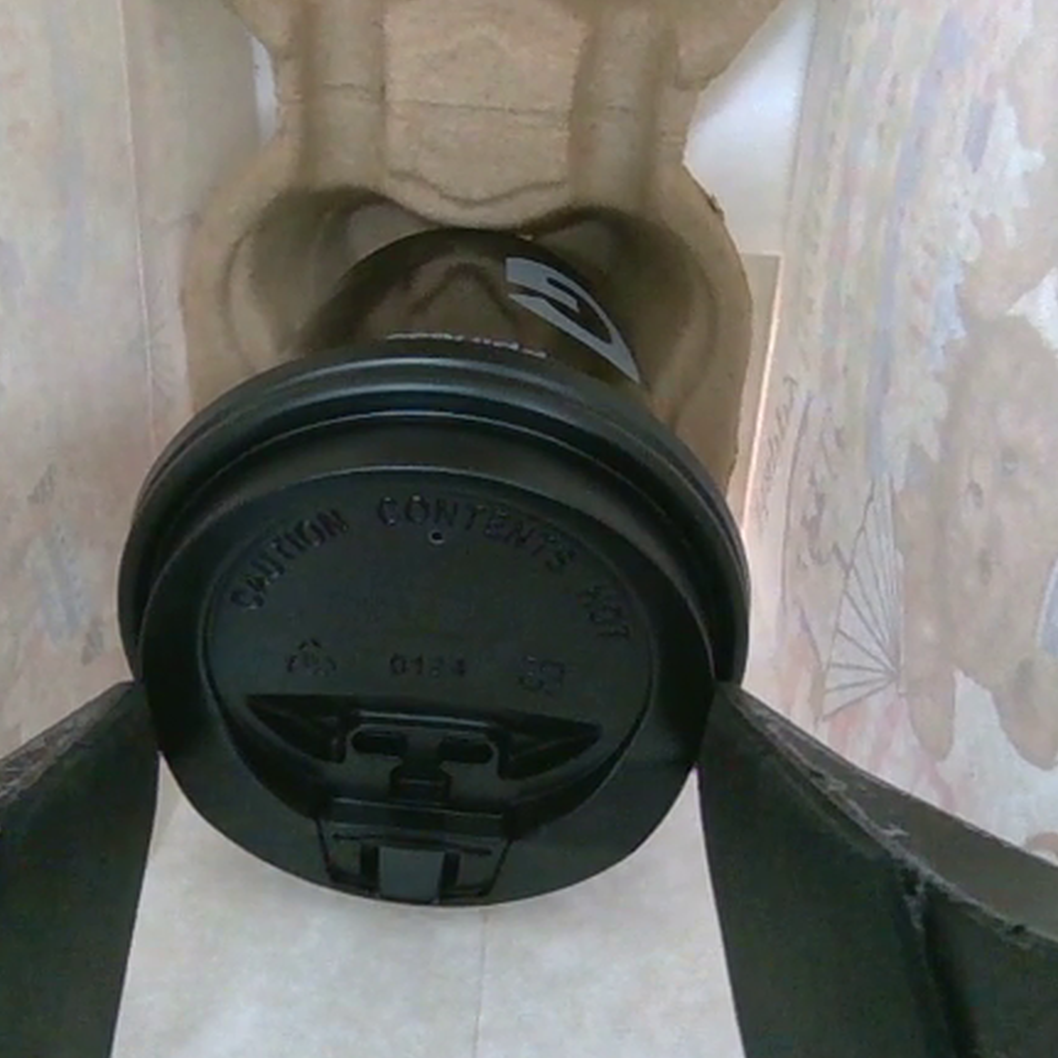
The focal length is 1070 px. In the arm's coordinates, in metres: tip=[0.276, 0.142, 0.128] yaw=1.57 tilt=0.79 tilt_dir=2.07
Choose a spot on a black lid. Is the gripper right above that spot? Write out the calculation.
Black lid: pixel (433, 578)
Where the gripper would land: (431, 708)
Offset right in the image ~ -0.003 m
Offset up in the image ~ 0.024 m
Image right, in the arm's axes = (cos(yaw), sin(yaw)) = (cos(1.57), sin(1.57)) = (0.001, 1.000)
Image up, in the arm's axes = (-sin(yaw), cos(yaw)) = (-1.000, 0.001)
Move = offset right * image right + offset up * image up = -0.003 * (0.001, 1.000) + 0.024 * (-1.000, 0.001) = (-0.024, -0.003) m
New position = tip + move = (0.276, 0.142) + (-0.024, -0.003) = (0.252, 0.139) m
Length of the move = sqrt((-0.024)**2 + (-0.003)**2) = 0.024 m
Lined up (within 0.02 m)? 0.024 >= 0.02, so no
